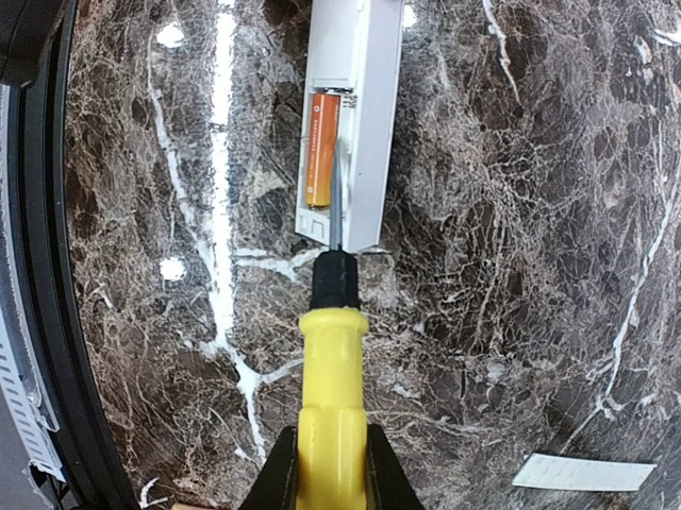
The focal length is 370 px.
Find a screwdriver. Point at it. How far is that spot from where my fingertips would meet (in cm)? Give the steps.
Where the fingertips would meet: pixel (331, 440), depth ≈ 9.4 cm
Screwdriver: pixel (332, 419), depth ≈ 7.8 cm
Ahead = object depth - fingertip depth = 7.8 - 9.4 = -1.6 cm
Right of the fingertips ≈ 0.0 cm
Down from the fingertips ≈ -1.4 cm
Distance = √(ahead² + right² + down²) = √((-1.6)² + 0.0² + (-1.4)²) = 2.1 cm
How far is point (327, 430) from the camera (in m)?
0.077
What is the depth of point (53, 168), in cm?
16.9
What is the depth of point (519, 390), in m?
0.176
